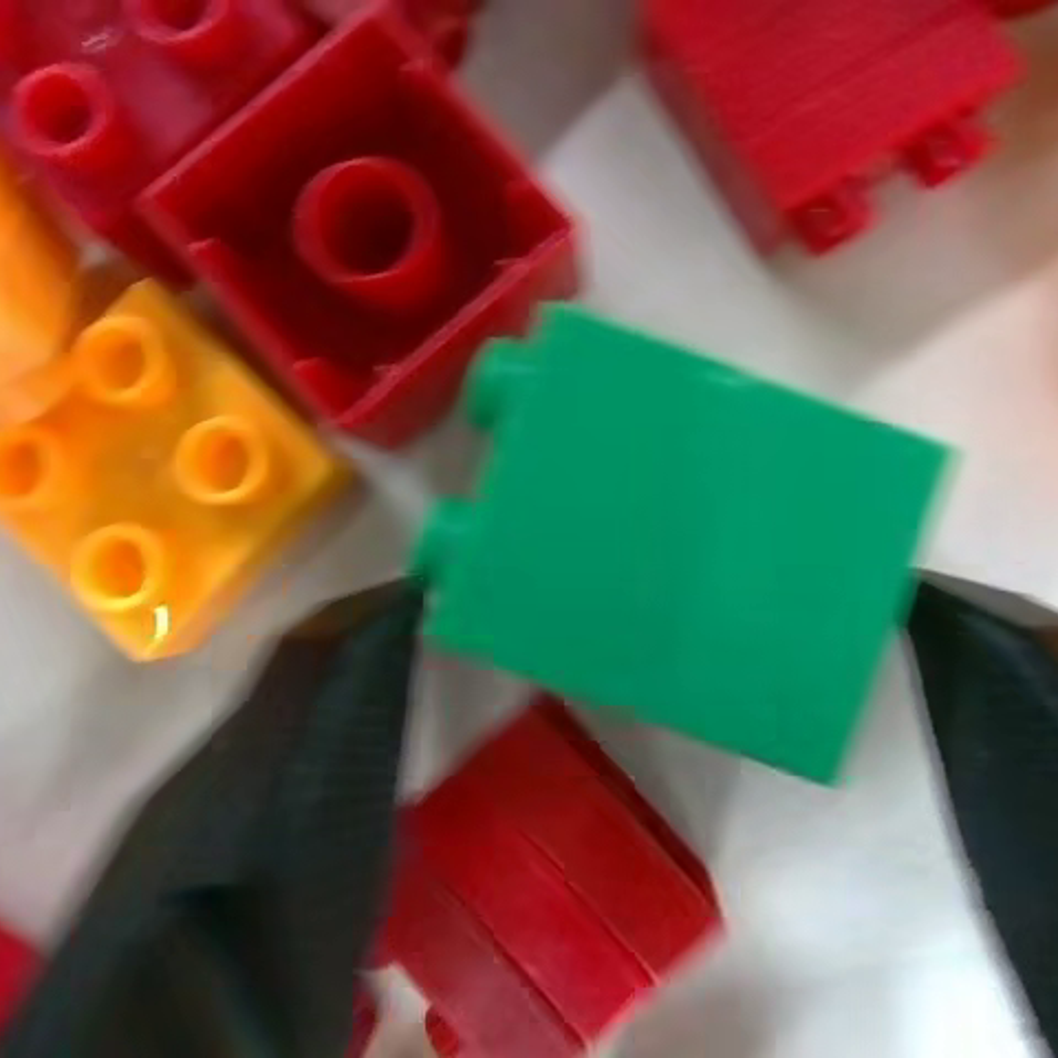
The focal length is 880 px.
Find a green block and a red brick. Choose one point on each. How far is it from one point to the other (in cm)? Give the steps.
Green block: at (677, 563), depth ≈ 8.6 cm
Red brick: at (347, 232), depth ≈ 9.5 cm
Gap across the image ≈ 5.0 cm
Depth gap = 9.5 − 8.6 = 0.9 cm
Distance = √(gap across the image² + depth gap²) = √(5.0² + 0.9²) = 5.1 cm
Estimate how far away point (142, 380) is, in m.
0.093
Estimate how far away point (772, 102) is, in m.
0.090
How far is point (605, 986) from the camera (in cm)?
9.6
